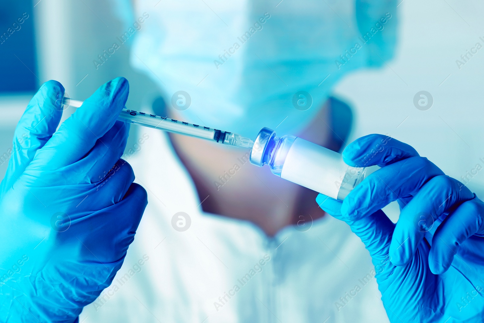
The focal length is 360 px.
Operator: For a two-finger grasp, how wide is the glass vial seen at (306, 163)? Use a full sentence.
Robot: The width of the glass vial seen at (306, 163) is 0.8 inches.
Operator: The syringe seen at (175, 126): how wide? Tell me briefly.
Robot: The syringe seen at (175, 126) is roughly 0.3 inches across.
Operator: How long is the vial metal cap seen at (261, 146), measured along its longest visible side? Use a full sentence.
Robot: The object referred to as the vial metal cap seen at (261, 146) is roughly 0.8 inches long.
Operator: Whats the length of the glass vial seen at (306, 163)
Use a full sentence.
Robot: The real-world length of the glass vial seen at (306, 163) comes to approximately 2.1 inches.
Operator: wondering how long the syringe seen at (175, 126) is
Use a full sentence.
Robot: Physically, the syringe seen at (175, 126) is about 4.3 inches in length.
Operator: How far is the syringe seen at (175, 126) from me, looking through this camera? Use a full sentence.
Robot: The syringe seen at (175, 126) has a depth from the camera of 7.7 inches.
